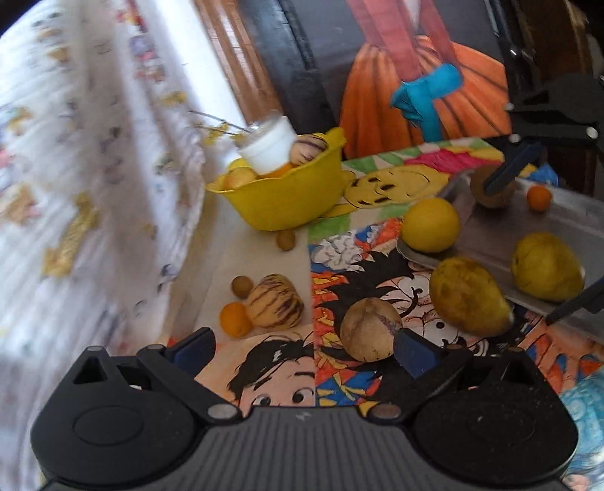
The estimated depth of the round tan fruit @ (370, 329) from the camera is 18 centimetres.
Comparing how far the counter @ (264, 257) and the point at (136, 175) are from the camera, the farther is the counter @ (264, 257).
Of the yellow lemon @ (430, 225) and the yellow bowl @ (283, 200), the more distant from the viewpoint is the yellow bowl.
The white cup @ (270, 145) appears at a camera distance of 34 centimetres.
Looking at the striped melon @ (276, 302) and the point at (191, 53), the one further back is the point at (191, 53).
